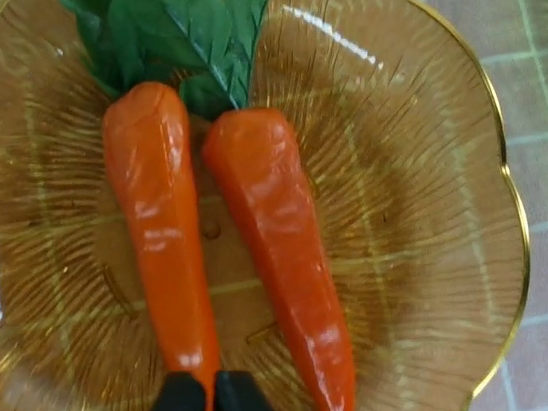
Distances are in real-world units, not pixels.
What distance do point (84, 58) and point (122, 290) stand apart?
10.0 cm

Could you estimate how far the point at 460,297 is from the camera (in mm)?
317

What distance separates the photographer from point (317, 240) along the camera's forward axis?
11.48 inches

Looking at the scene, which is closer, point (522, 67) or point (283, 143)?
point (283, 143)

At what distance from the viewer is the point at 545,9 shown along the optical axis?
1.205 ft

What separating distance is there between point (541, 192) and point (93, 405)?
22.4 cm

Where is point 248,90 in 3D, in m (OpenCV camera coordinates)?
(-0.012, -0.051, 0.325)

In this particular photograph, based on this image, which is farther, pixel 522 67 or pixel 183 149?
pixel 522 67

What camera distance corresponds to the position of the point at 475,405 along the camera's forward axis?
12.93 inches

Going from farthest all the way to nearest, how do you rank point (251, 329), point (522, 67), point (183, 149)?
point (522, 67), point (251, 329), point (183, 149)

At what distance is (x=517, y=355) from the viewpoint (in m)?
0.336

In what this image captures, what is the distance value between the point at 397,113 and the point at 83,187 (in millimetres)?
142

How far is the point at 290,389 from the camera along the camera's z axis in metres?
0.314

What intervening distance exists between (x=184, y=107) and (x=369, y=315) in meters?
0.124

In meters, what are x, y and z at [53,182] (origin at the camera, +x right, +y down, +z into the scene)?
(-0.096, -0.010, 0.309)

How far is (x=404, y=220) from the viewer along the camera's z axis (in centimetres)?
33.1

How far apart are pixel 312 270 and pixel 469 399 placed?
0.272 ft

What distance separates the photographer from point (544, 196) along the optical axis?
1.148ft

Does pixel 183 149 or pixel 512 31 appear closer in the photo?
pixel 183 149

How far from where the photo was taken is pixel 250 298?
0.318 meters

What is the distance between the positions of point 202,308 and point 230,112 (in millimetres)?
80

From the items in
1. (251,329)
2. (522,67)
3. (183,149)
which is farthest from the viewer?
(522,67)

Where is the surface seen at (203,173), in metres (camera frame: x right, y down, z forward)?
(-0.031, -0.014, 0.316)
